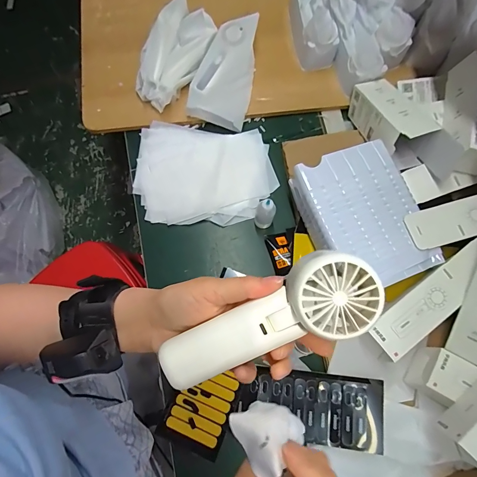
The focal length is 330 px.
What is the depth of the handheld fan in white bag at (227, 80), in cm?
65.3
